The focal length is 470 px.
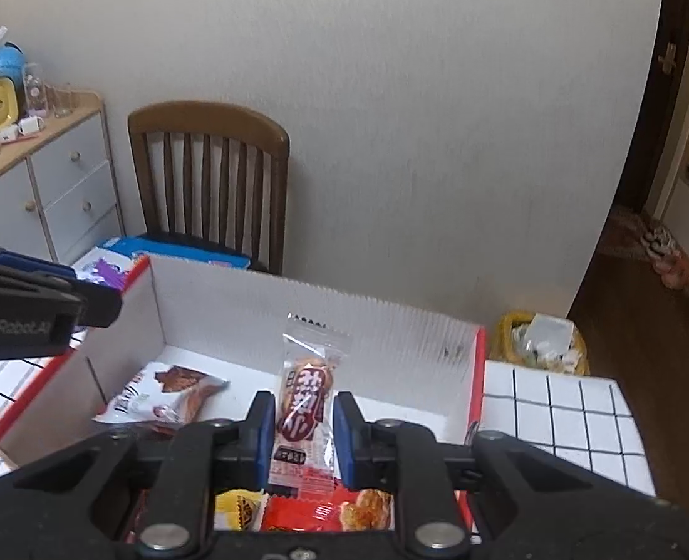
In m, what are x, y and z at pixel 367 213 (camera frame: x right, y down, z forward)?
(0.058, -0.160, 1.127)

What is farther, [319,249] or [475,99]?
[319,249]

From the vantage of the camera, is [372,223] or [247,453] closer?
[247,453]

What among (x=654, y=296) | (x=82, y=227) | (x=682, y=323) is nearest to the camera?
(x=82, y=227)

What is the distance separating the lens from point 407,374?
14.58 inches

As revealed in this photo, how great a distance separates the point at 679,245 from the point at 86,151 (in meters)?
2.80

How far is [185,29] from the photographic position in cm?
89.8

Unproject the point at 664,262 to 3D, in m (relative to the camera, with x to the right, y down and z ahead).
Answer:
(1.714, -0.107, 2.065)

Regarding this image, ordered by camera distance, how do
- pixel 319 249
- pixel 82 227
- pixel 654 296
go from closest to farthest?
pixel 82 227, pixel 319 249, pixel 654 296

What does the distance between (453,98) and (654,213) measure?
2.24m

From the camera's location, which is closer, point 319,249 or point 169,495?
point 169,495

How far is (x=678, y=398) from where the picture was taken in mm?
1411

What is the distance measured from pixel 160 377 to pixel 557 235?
3.358 feet

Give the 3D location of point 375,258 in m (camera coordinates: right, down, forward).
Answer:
(0.080, -0.055, 1.196)

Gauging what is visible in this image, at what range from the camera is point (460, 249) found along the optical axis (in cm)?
114.9

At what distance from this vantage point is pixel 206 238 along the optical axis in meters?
1.16

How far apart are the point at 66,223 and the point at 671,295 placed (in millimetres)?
2511

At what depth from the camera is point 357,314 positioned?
1.146ft

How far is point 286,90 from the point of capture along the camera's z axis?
0.97m

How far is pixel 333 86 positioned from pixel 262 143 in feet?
0.66

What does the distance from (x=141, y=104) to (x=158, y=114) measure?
8.0 centimetres

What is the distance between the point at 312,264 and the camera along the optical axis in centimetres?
123.0

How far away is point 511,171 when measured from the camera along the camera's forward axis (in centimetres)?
101.1
